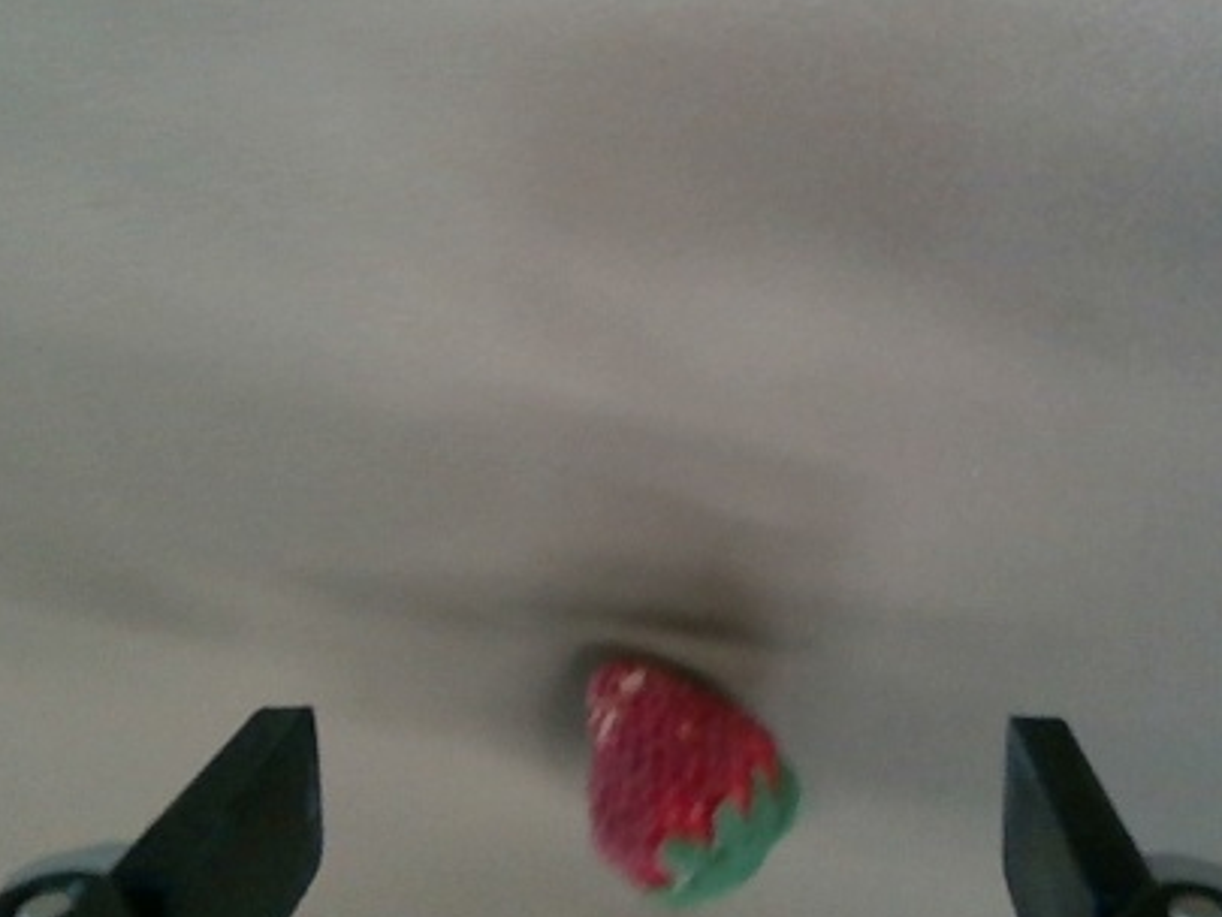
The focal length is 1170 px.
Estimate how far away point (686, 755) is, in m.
0.17
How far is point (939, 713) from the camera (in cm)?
19.2
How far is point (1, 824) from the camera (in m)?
0.20
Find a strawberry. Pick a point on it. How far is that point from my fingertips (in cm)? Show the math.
Where the fingertips would meet: at (673, 737), depth ≈ 16.4 cm
Strawberry: at (692, 788), depth ≈ 16.7 cm
Forward = object depth - fingertip depth = 16.7 - 16.4 = 0.3 cm
Right of the fingertips ≈ 0.3 cm
Down from the fingertips ≈ 0.9 cm
Total distance = √(forward² + right² + down²) = √(0.3² + 0.3² + 0.9²) = 1.0 cm
